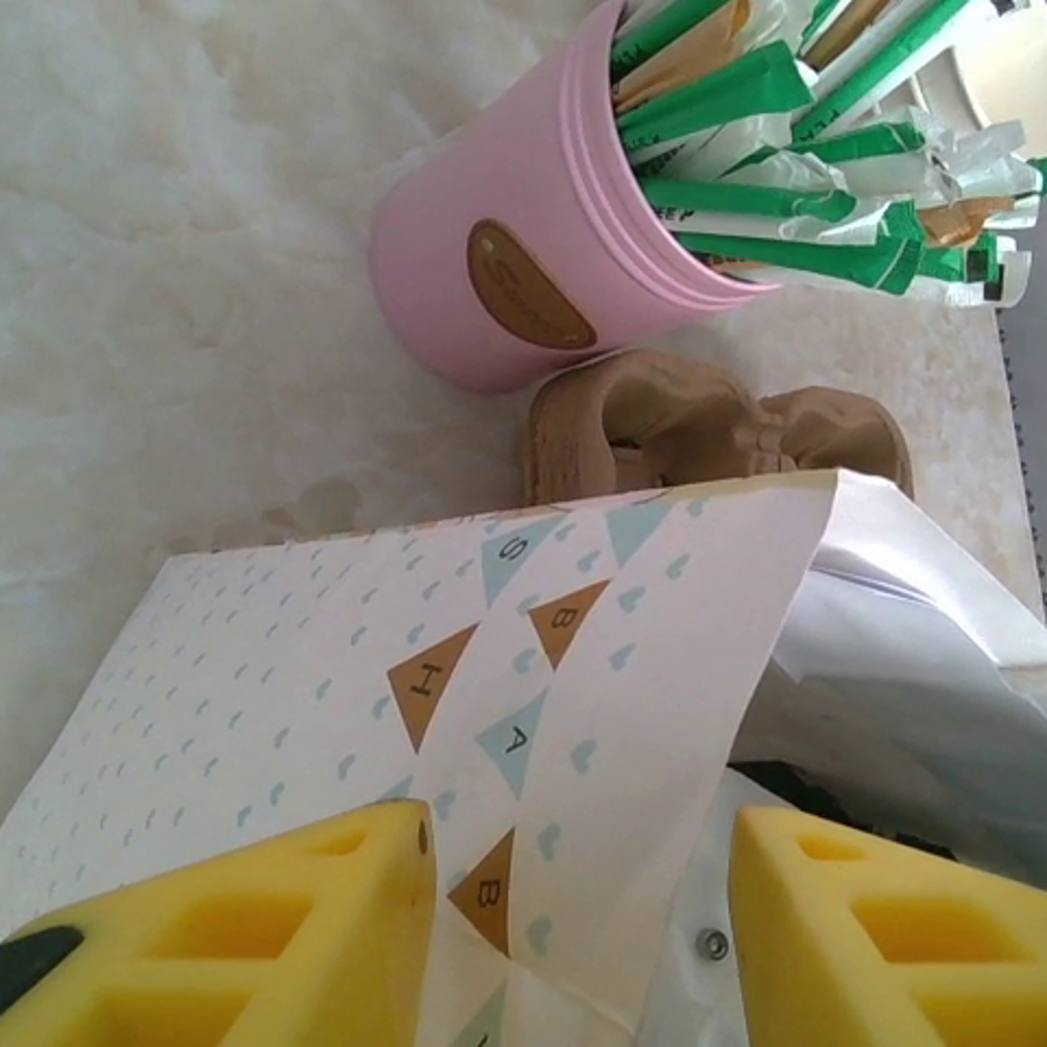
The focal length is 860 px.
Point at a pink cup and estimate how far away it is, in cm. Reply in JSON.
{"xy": [520, 256], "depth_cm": 28.7}
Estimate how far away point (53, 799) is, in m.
0.251
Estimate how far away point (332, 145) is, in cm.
35.3
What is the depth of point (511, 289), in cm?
30.1
